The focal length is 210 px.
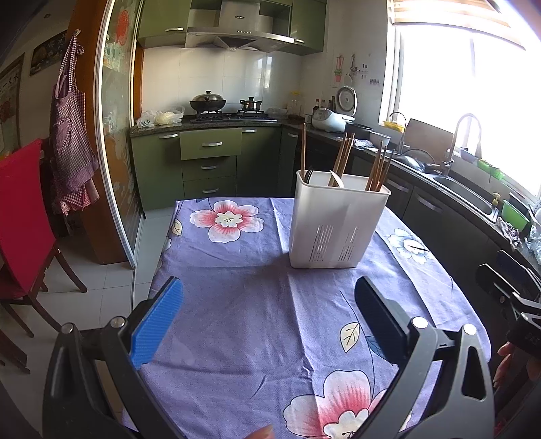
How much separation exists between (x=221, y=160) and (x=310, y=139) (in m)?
0.764

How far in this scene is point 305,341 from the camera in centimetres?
24.1

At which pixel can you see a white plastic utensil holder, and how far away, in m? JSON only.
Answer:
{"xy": [336, 226], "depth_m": 0.307}

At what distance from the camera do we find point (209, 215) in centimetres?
48.3

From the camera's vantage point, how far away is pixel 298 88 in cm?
210.6

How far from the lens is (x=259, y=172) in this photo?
6.184 ft

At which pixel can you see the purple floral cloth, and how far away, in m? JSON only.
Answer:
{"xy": [250, 304], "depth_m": 0.290}

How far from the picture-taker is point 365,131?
119.3 centimetres

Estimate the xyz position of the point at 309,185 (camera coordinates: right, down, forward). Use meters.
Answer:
(0.054, -0.047, 0.269)

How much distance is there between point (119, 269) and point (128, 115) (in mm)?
1217

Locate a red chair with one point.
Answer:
(24, 216)

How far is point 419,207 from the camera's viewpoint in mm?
726

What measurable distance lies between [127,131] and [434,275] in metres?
1.919

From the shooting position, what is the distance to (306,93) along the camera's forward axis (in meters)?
2.004

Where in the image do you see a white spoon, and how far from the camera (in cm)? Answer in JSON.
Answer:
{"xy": [335, 178], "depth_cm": 29.5}

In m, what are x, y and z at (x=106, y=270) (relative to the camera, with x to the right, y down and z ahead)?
(-1.159, 0.348, 1.120)

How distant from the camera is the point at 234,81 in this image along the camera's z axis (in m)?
1.811

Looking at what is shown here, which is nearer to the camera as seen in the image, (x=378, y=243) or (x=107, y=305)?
(x=378, y=243)

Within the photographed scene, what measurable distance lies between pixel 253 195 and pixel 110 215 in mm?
1321

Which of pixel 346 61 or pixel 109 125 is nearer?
pixel 109 125

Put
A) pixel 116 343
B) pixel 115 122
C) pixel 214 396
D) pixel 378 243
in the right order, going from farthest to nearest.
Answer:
pixel 115 122, pixel 378 243, pixel 214 396, pixel 116 343
